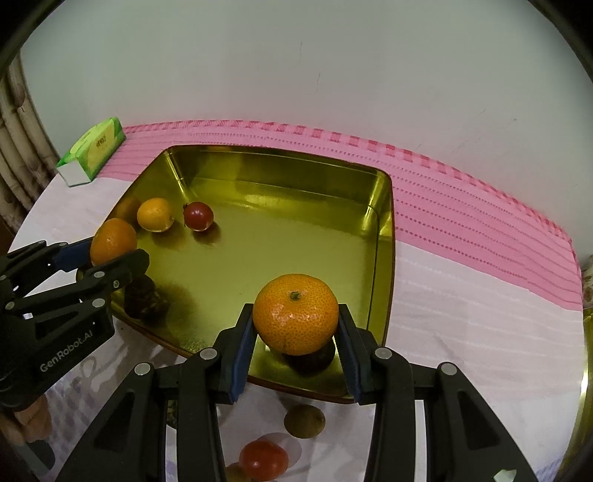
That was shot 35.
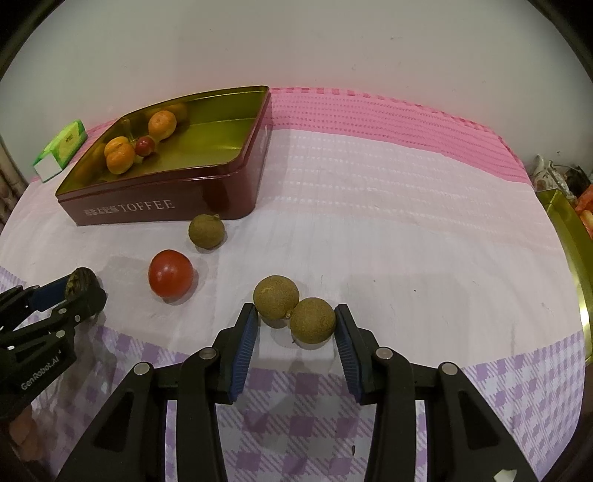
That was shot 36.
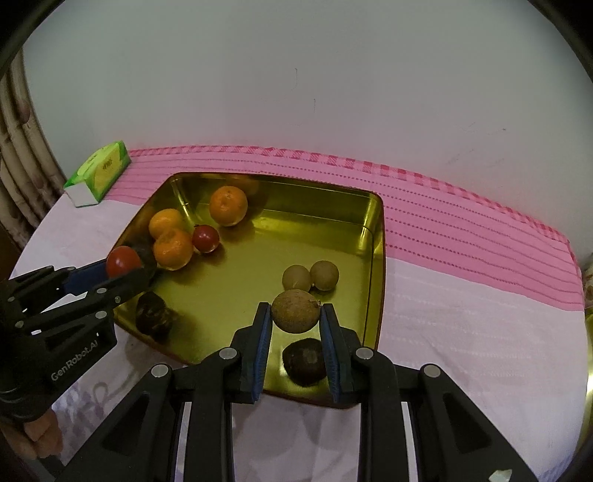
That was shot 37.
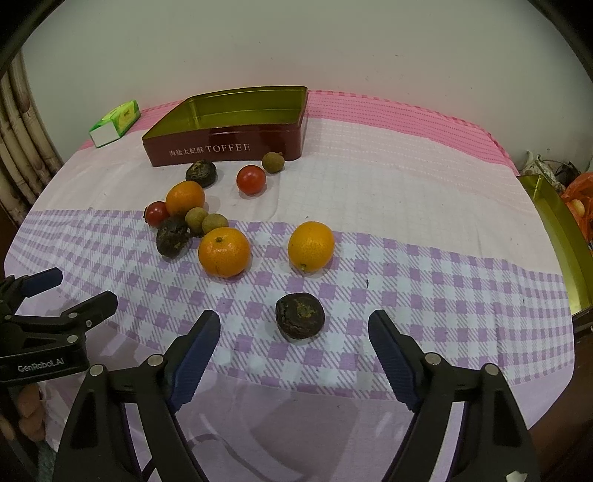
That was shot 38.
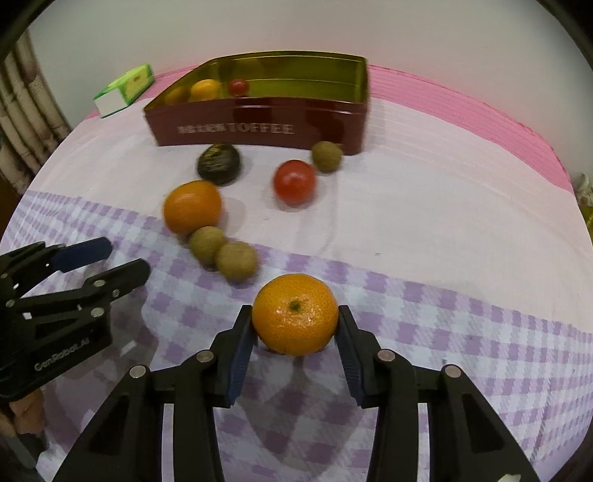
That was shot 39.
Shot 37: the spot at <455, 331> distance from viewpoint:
162 millimeters
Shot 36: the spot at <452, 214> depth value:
179 millimeters
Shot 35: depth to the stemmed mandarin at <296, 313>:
95 millimeters
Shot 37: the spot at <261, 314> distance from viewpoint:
104 millimeters
